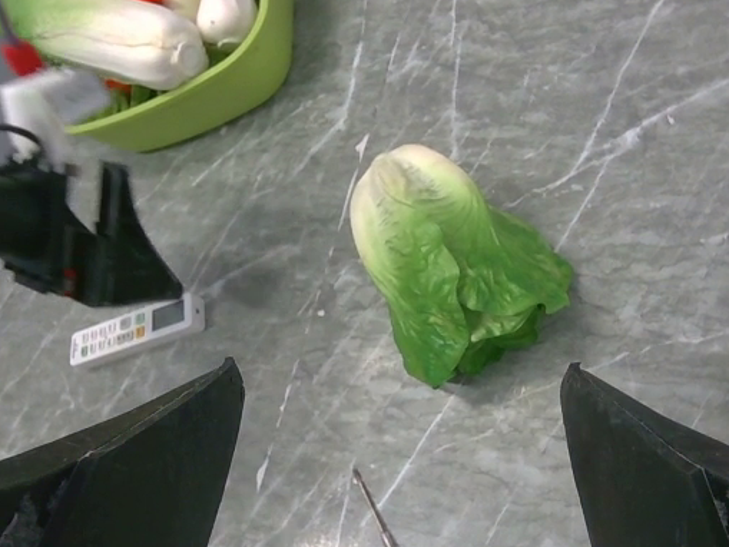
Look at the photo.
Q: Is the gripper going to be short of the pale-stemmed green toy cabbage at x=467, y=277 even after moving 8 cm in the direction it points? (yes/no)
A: Yes
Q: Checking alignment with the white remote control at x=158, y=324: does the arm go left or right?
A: Left
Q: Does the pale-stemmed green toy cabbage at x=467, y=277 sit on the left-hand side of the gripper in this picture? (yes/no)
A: No
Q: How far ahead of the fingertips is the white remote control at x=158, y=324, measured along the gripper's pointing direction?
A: 9.4 in
